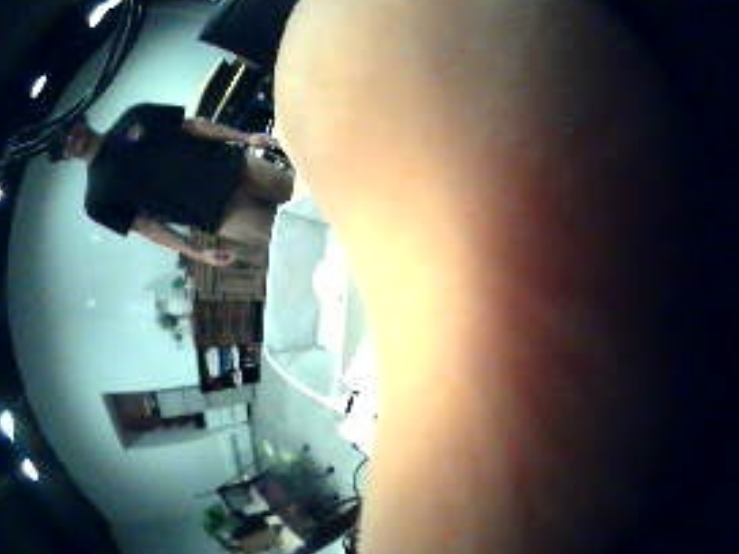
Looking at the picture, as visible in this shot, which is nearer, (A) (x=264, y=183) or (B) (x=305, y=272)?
(B) (x=305, y=272)

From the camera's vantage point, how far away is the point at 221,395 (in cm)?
201.1

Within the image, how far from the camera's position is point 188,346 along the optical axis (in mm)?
1694

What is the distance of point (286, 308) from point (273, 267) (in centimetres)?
9.8

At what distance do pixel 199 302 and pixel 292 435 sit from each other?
5.977ft

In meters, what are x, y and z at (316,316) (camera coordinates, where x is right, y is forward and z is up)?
(-0.132, 0.498, -0.099)

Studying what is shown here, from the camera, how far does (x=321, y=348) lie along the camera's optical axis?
47.0 centimetres

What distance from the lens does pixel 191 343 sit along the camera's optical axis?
1.715 m

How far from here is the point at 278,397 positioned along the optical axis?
2.066 metres

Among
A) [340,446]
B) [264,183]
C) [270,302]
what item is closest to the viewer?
[270,302]

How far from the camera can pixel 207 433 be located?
1931 mm

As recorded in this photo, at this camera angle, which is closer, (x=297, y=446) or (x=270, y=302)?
(x=270, y=302)

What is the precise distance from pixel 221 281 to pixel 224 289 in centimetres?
9.6

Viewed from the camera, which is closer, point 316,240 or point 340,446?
point 316,240

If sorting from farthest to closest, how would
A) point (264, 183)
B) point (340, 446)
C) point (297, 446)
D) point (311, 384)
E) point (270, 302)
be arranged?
point (297, 446) > point (340, 446) > point (264, 183) > point (270, 302) > point (311, 384)

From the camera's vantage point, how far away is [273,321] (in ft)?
1.362

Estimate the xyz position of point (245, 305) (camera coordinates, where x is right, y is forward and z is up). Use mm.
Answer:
(-1419, 2103, -326)

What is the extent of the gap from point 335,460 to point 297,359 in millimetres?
1847

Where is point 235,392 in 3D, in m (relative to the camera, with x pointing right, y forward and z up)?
(-1.790, 2.167, -1.559)

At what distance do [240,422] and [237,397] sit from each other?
677 millimetres

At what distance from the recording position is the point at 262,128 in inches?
75.24

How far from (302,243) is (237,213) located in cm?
35.8

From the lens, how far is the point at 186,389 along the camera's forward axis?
168.2 cm
